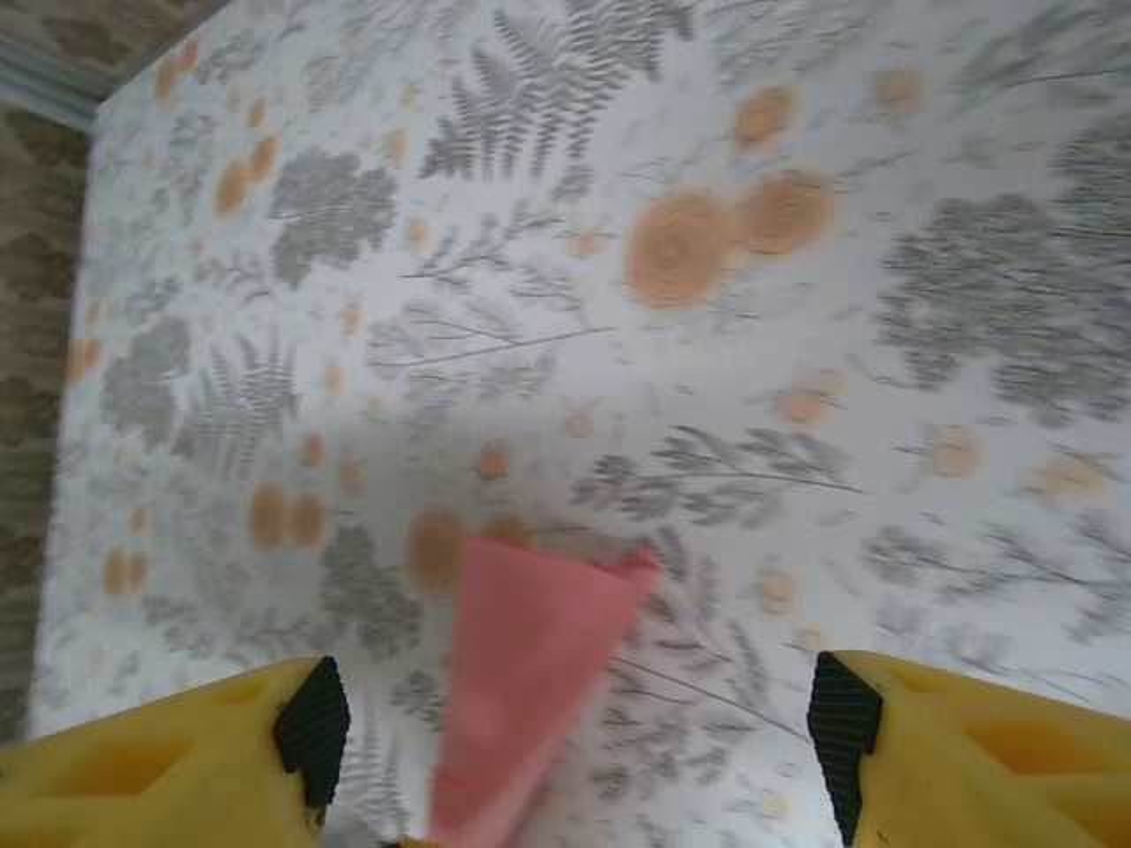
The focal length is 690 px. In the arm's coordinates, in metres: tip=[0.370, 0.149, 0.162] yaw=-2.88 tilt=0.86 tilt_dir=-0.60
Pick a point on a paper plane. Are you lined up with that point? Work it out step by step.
Paper plane: pixel (531, 672)
Spot straight below the gripper: (866, 602)
Gap right in the picture ≈ -0.125 m
Gap up in the picture ≈ -0.029 m
Picture right, in the arm's axes = (cos(yaw), sin(yaw)) = (cos(-2.88), sin(-2.88)) = (-0.966, -0.259)
Picture up, in the arm's axes = (-sin(yaw), cos(yaw)) = (0.259, -0.966)
Move = gap right · picture right + gap up · picture up = -0.125 · (-0.966, -0.259) + (-0.029) · (0.259, -0.966) = (0.113, 0.060) m
Target = tip + move = (0.370, 0.149) + (0.113, 0.060) = (0.483, 0.209) m
Distance to move = √(0.113² + 0.060²) = 0.128 m
Lined up (within 0.02 m)? 0.128 ≥ 0.02, so no
